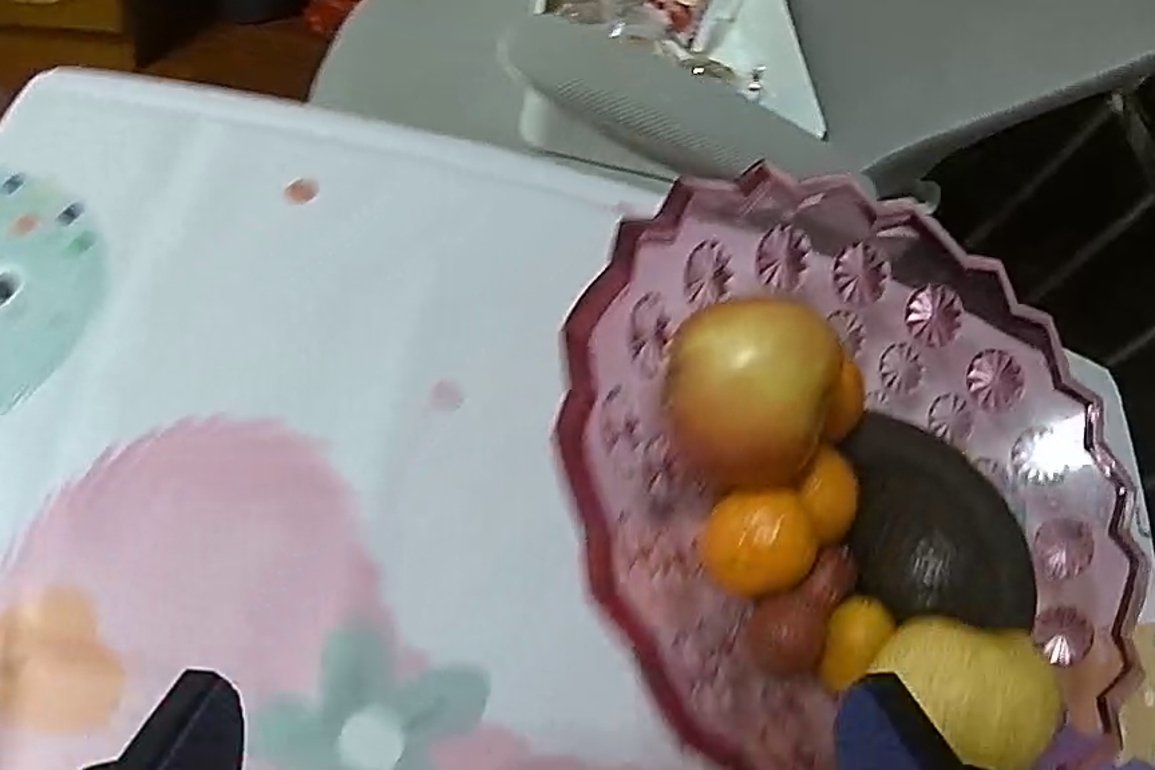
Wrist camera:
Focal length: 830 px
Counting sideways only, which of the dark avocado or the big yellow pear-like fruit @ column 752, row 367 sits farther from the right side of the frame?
the big yellow pear-like fruit
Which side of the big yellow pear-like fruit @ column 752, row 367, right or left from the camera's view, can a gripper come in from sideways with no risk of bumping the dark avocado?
left
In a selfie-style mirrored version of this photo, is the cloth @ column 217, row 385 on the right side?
yes
